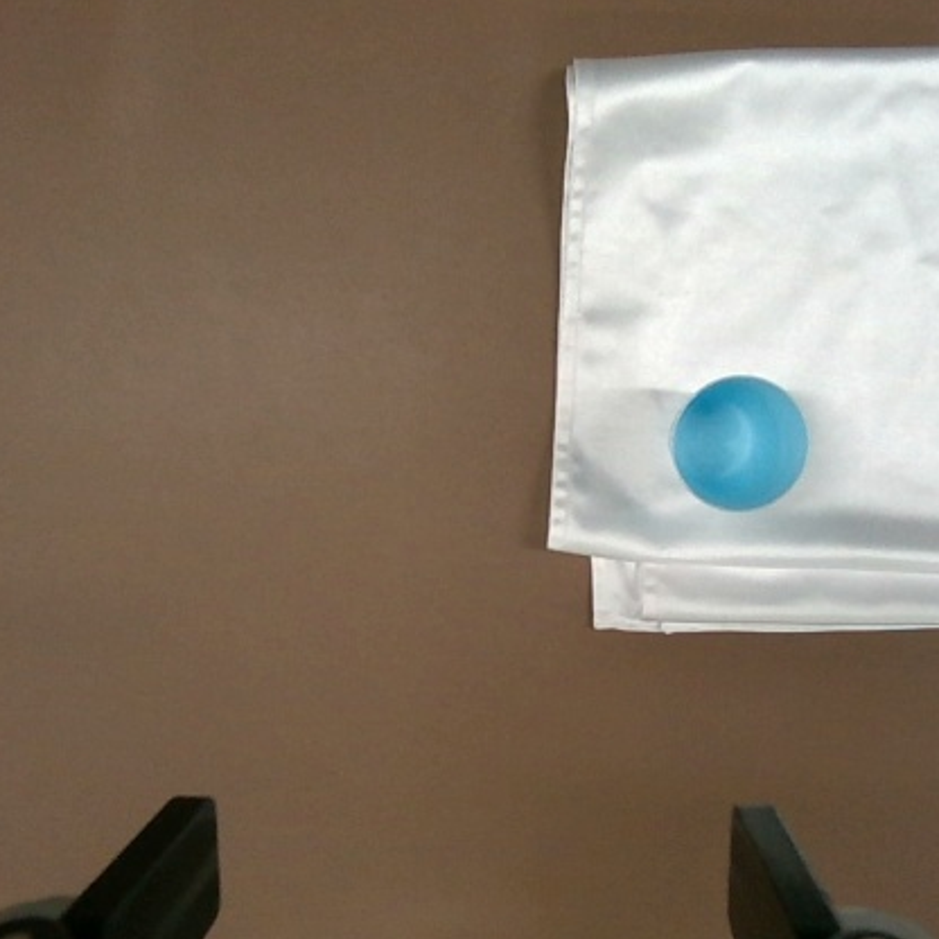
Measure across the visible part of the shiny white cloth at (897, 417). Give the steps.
Physical span ≈ 35.9 cm
Opposite edges: (897, 50), (897, 626)
Span in pixels = 626 - 50 = 576 px
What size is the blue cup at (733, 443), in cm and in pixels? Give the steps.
Physical span ≈ 7.4 cm
Opposite edges: (671, 443), (806, 443)
Span in pixels = 806 - 671 = 135 px
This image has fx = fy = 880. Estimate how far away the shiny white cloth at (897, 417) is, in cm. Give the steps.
Depth = focal length · physical span / span in pixels = 880 · 35.9 / 576 = 54.8 cm
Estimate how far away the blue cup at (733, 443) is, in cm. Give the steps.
Depth = focal length · physical span / span in pixels = 880 · 7.4 / 135 = 48.2 cm
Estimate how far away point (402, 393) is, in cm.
57.0
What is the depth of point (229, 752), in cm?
59.9
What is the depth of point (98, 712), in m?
0.60
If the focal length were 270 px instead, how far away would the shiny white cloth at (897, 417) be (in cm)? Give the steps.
Depth = focal length · physical span / span in pixels = 270 · 35.9 / 576 = 16.8 cm
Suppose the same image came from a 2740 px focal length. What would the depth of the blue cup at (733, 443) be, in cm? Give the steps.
Depth = focal length · physical span / span in pixels = 2740 · 7.4 / 135 = 150.2 cm
